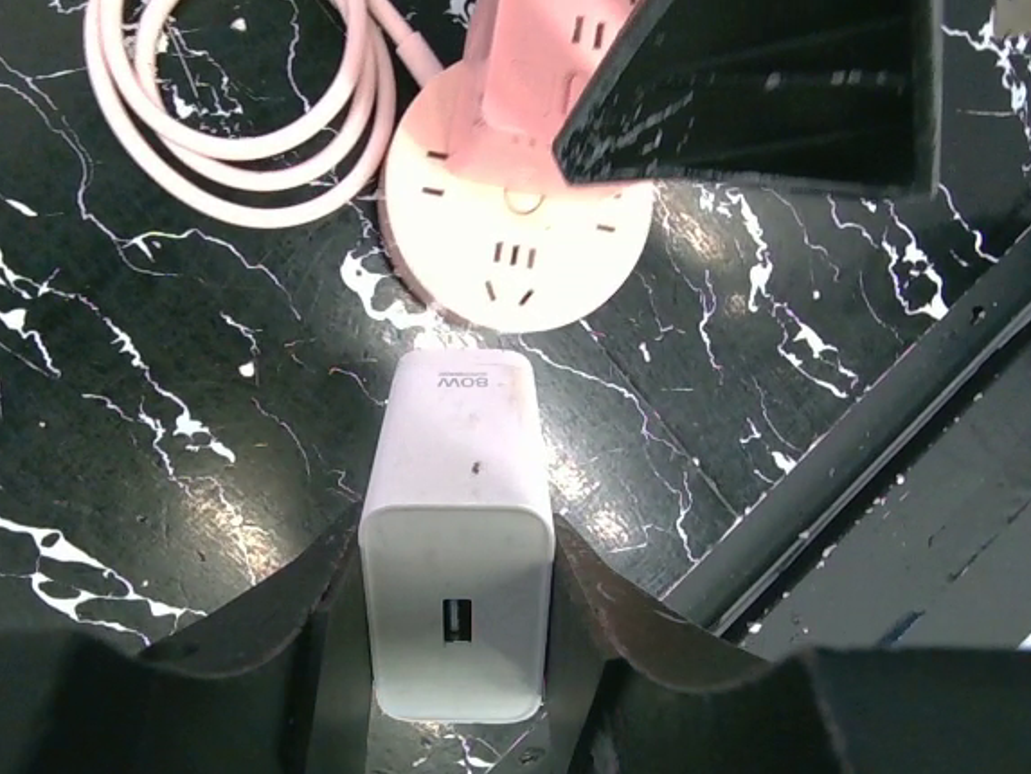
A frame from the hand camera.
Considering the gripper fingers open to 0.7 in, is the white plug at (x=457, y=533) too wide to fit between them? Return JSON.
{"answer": true}
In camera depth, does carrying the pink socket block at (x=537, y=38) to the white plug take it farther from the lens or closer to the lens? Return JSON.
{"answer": "closer"}
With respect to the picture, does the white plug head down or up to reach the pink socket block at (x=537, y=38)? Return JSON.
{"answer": "up"}
